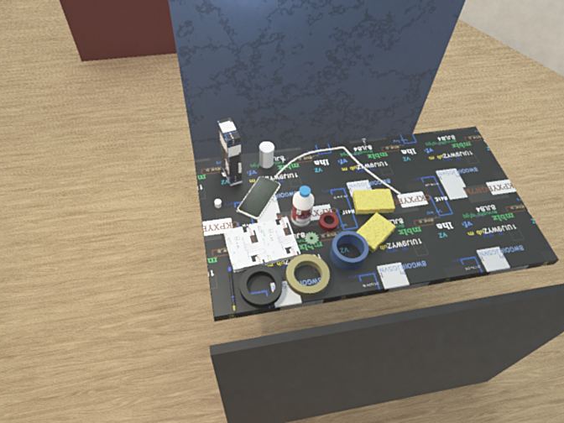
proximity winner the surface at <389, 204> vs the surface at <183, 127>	The surface at <389, 204>.
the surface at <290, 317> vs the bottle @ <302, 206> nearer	The bottle @ <302, 206>.
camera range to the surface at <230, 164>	4 ft.
